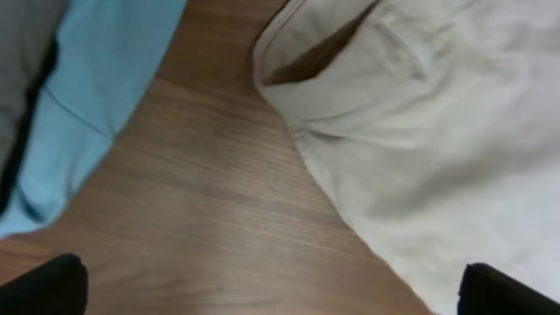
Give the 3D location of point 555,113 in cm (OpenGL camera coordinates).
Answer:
(18.6, 3.0, -27.1)

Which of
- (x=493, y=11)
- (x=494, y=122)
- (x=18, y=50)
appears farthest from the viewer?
(x=494, y=122)

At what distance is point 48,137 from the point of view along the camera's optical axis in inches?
10.09

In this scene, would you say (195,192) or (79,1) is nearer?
(79,1)

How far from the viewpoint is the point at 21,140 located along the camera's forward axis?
0.26m

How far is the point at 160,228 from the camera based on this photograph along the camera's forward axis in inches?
12.33

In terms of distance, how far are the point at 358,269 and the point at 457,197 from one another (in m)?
0.10

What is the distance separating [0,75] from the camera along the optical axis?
0.738 feet

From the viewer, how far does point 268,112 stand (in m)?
0.27

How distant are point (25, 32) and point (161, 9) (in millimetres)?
76

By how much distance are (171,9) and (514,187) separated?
0.27m

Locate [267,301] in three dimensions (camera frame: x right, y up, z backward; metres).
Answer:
(-0.010, -0.120, -0.343)

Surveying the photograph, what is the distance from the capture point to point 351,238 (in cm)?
31.6

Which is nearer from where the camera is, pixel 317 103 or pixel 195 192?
pixel 317 103

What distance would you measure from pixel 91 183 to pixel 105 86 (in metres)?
0.09

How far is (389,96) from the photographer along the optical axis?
0.874 feet

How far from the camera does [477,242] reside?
1.025ft

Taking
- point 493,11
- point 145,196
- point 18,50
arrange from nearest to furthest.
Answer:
point 18,50
point 493,11
point 145,196

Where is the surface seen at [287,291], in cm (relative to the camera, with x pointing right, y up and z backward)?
(0.6, -11.0, -33.8)

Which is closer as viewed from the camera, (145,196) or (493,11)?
(493,11)

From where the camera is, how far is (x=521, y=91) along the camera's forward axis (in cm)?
26.4

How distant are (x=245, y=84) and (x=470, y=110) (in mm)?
152

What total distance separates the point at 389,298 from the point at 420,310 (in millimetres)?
30
